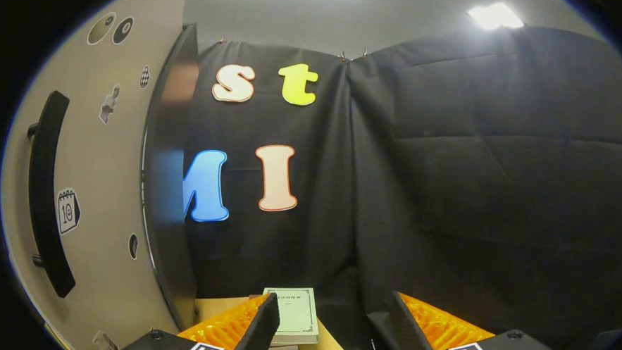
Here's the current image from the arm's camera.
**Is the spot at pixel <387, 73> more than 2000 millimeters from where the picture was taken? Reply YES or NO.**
NO

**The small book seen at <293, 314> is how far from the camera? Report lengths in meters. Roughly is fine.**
0.50 meters

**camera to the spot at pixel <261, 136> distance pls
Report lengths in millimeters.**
863 millimeters

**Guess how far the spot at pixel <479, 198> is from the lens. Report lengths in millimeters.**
490 millimeters

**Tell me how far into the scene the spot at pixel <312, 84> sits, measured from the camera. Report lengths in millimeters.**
973 millimeters

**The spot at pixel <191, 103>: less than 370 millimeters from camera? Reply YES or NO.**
NO

